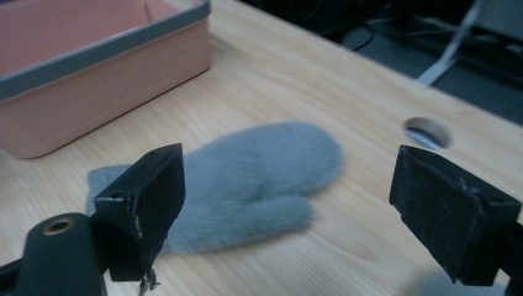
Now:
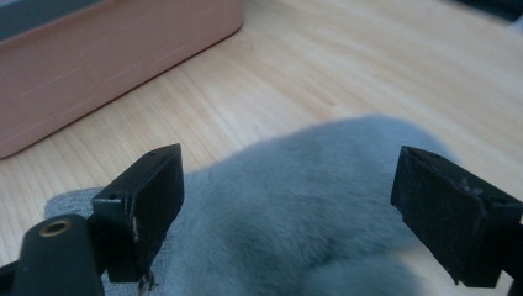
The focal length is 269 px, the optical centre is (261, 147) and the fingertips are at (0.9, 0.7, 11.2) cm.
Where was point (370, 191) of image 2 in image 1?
[291, 171]
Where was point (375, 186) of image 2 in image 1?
[295, 167]
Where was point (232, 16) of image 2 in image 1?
[203, 60]
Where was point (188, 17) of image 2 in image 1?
[173, 61]
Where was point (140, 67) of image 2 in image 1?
[139, 94]
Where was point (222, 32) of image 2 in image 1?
[196, 71]
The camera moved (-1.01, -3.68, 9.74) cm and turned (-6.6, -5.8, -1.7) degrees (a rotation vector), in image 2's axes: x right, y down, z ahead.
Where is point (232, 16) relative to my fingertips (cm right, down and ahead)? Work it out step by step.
Same point in image 1: (203, 60)
Lens distortion: small
Without the rotation = (203, 60) rotated by (6.6, 5.8, 1.7) degrees = (232, 25)
Parallax in y = 25 - 16 = 9 px, too small to triangulate
Depth ≈ 23.7 cm
Right of the camera = (x - centre x) * depth / focal length = (232 - 261) * 23.7 / 269 = -2.6 cm
Down from the camera = (y - centre y) * depth / focal length = (16 - 147) * 23.7 / 269 = -11.5 cm
From the fingertips = (right, down, depth) - fingertips = (-2.6, -11.5, 23.7) - (0.9, 0.7, 11.2) = (-3.5, -12.2, 12.5) cm
Between the fingers? no
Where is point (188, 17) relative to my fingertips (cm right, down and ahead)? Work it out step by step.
Same point in image 1: (173, 61)
Lens distortion: small
Without the rotation = (173, 61) rotated by (6.6, 5.8, 1.7) degrees = (202, 26)
Parallax in x = 202 - 188 = 14 px
Pixels from centre = 202 - 261 = -59 px
Depth = (focal length * move right - pixels from centre * move ahead) / parallax = (269 * (-1.01) - (-59) * 9.74) / 14 = (-271.69 - (-574.66)) / 14 = 302.97 / 14 = 21.6 cm
Right of the camera = (x - centre x) * depth / focal length = (188 - 261) * 21.6 / 269 = -5.9 cm
Down from the camera = (y - centre y) * depth / focal length = (17 - 147) * 21.6 / 269 = -10.4 cm
From the fingertips = (right, down, depth) - fingertips = (-5.9, -10.4, 21.6) - (0.9, 0.7, 11.2) = (-6.8, -11.1, 10.4) cm
Between the fingers? no
